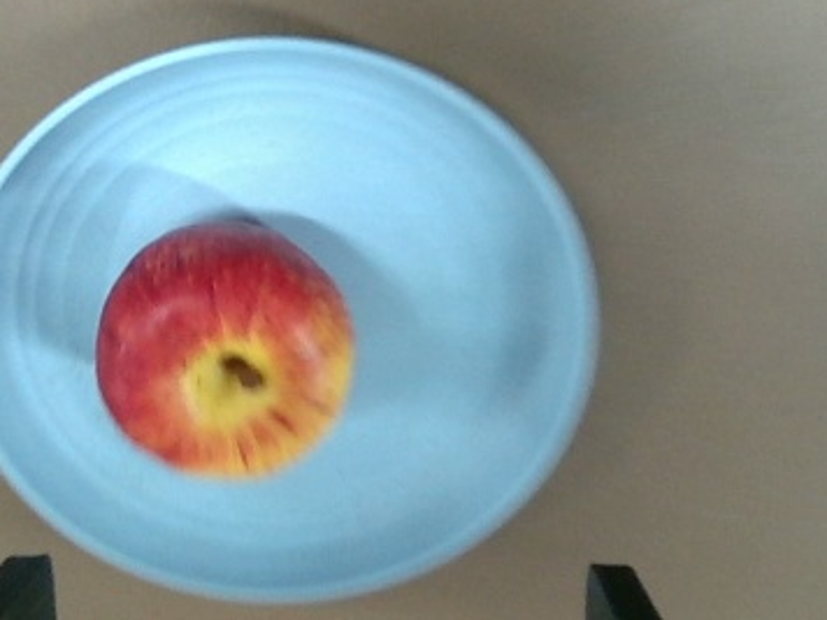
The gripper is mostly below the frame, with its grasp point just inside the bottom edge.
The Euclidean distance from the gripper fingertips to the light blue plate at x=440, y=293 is 5.9 inches.
